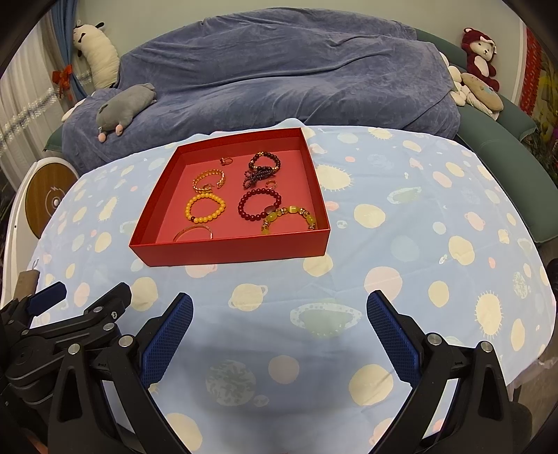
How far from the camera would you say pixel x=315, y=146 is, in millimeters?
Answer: 386 millimeters
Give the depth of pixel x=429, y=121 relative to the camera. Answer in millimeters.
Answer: 767 millimeters
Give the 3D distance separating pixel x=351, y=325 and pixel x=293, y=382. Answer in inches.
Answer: 3.3 inches
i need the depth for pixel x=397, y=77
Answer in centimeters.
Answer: 80.2 centimeters
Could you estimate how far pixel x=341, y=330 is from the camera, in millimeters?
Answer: 200 millimeters
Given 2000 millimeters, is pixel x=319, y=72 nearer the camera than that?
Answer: yes
